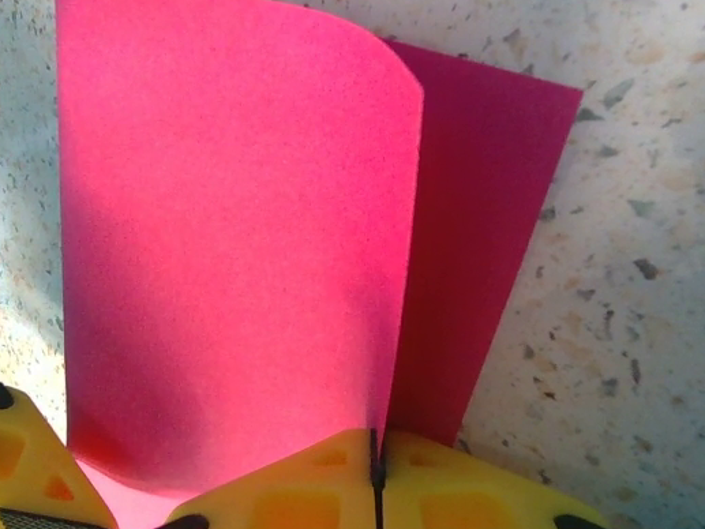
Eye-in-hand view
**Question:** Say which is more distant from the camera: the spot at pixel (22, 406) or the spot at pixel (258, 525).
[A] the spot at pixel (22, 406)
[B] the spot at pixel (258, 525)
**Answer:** A

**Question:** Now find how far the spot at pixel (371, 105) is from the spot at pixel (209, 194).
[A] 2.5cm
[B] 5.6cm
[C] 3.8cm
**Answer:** C

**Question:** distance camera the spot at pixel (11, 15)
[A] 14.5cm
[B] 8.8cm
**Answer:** A

